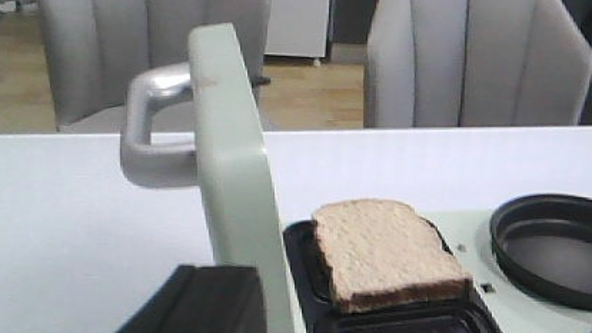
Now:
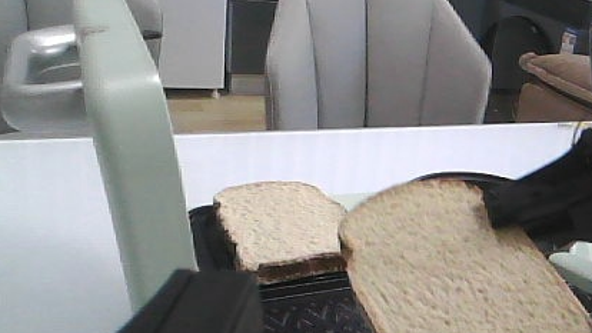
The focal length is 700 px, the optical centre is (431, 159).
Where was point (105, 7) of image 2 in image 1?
[219, 50]
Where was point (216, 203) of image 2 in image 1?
[314, 221]
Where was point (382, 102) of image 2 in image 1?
[478, 94]
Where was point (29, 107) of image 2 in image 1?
[145, 166]
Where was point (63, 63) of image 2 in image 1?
[178, 103]
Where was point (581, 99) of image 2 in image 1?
out of view
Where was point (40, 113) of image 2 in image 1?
[157, 173]
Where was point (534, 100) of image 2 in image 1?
out of view
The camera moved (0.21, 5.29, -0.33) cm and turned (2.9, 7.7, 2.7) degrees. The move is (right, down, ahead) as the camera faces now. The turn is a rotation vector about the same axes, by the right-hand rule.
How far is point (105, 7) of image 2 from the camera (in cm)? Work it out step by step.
Match in image 1: (219, 50)
Lens distortion: small
Corrected for the turn = (219, 50) rotated by (-2.9, -7.7, -2.7) degrees = (109, 94)
Shift in y = 94 - 7 = 87 px
Pixels from centre = 94 - 159 = -65 px
Depth = (focal length * move down - pixels from centre * move ahead) / shift = (700 * 5.29 - (-65) * (-0.33)) / 87 = (3703 - 21.45) / 87 = 3681.55 / 87 = 42.3 cm
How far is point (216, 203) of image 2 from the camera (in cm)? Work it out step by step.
Match in image 1: (314, 221)
Lens distortion: small
Corrected for the turn = (314, 221) rotated by (-2.9, -7.7, -2.7) degrees = (218, 267)
Shift in y = 267 - 203 = 64 px
Pixels from centre = 267 - 159 = 108 px
Depth = (focal length * move down - pixels from centre * move ahead) / shift = (700 * 5.29 - 108 * (-0.33)) / 64 = (3703 - (-35.64)) / 64 = 3738.64 / 64 = 58.4 cm
